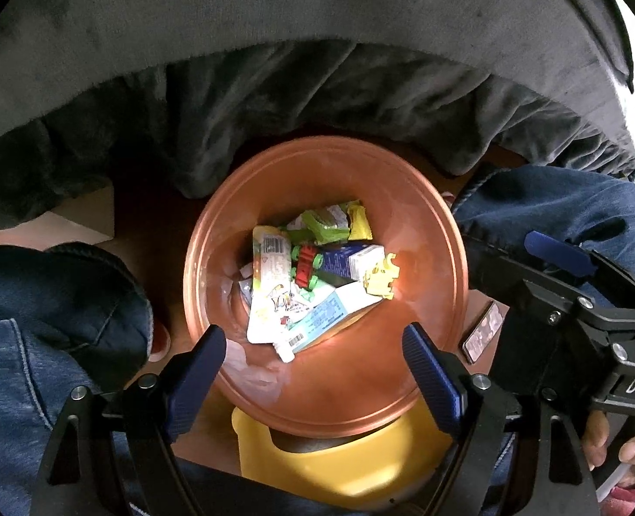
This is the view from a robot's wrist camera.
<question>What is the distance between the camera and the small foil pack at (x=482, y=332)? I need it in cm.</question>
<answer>52.7 cm.</answer>
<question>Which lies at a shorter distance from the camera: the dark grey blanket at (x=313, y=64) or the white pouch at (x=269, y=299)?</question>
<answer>The nearer one is the dark grey blanket.</answer>
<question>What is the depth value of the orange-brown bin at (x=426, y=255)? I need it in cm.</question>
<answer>Estimated at 26.3 cm.</answer>
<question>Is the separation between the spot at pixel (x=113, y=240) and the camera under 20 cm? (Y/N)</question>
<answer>N</answer>
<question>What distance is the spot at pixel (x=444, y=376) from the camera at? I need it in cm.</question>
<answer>Somewhere near 7.6 cm.</answer>
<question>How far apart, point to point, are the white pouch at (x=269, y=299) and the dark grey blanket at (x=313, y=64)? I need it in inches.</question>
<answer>9.5 in or so.</answer>
